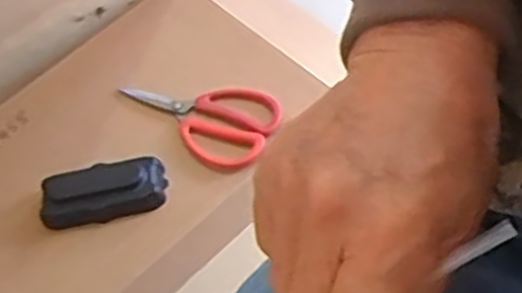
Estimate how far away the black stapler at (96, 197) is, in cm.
65.9
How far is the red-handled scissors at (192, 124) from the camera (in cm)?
70.7
